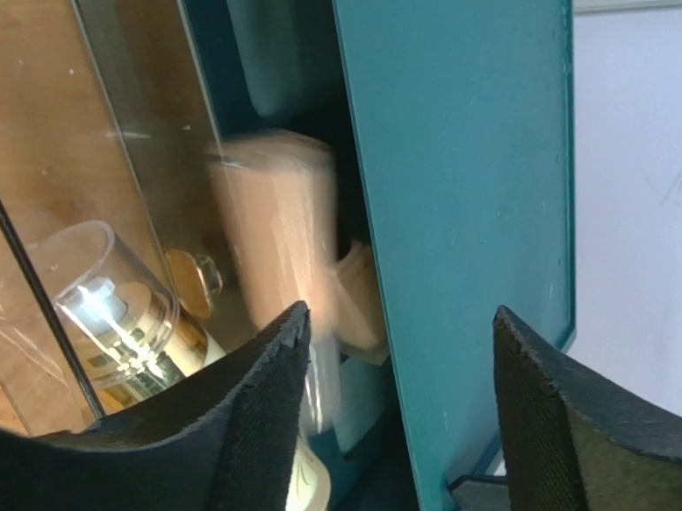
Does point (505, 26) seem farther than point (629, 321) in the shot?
No

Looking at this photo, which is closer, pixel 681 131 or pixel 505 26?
pixel 505 26

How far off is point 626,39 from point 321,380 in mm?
495

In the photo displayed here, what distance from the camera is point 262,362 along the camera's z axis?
0.342 ft

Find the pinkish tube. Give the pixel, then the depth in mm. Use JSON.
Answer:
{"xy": [276, 239], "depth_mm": 241}

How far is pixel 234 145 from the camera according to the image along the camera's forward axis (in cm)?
24.8

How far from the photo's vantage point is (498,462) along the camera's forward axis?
1.148 ft

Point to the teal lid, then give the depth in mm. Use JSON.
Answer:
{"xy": [454, 120], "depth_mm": 255}

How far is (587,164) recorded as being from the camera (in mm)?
594

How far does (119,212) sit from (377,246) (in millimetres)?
160

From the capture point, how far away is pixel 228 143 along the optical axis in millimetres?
252

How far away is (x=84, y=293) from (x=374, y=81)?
0.391 ft

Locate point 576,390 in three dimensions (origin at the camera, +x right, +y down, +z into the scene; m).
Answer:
(0.037, 0.022, 0.087)

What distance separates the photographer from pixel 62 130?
0.285 meters

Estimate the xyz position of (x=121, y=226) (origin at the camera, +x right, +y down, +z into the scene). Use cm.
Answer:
(-11.5, -1.6, 31.5)

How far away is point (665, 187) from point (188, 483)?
1.967ft

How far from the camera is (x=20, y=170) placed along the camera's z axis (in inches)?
10.79

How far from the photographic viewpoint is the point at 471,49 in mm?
261

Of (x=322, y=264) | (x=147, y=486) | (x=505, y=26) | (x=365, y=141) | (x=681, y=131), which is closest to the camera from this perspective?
(x=147, y=486)
